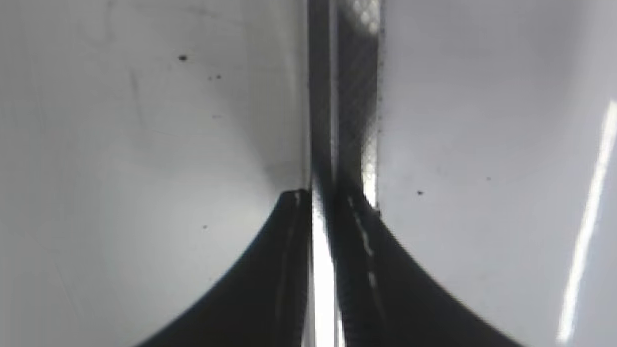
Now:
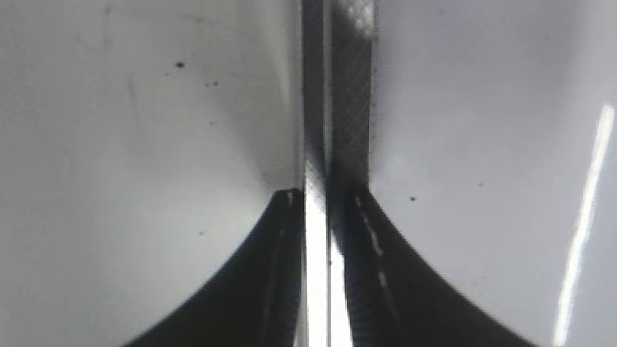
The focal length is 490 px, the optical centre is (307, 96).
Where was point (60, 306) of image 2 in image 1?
[62, 303]
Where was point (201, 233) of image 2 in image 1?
[205, 229]
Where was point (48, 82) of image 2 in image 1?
[49, 76]
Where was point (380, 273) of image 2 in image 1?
on the gripper
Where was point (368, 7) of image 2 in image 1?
[374, 0]
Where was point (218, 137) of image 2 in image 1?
[222, 132]
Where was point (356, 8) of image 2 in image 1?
[362, 1]
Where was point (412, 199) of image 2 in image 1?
[419, 193]
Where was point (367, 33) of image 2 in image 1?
[373, 26]
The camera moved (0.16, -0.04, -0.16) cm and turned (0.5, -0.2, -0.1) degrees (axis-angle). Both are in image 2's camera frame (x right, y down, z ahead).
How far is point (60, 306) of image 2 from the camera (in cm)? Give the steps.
In image 1: (62, 303)
Lens distortion: small
Corrected for the turn = (62, 303) rotated by (-0.5, 0.2, 0.1) degrees = (63, 307)
Parallax in x = 63 − 60 = 3 px, too small to triangulate
Depth ≈ 13.8 cm
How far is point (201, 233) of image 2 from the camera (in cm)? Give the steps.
In image 1: (205, 229)
Lens distortion: small
Corrected for the turn = (205, 229) rotated by (-0.5, 0.2, 0.1) degrees = (206, 233)
Parallax in x = 206 − 201 = 5 px, too small to triangulate
Depth ≈ 13.4 cm
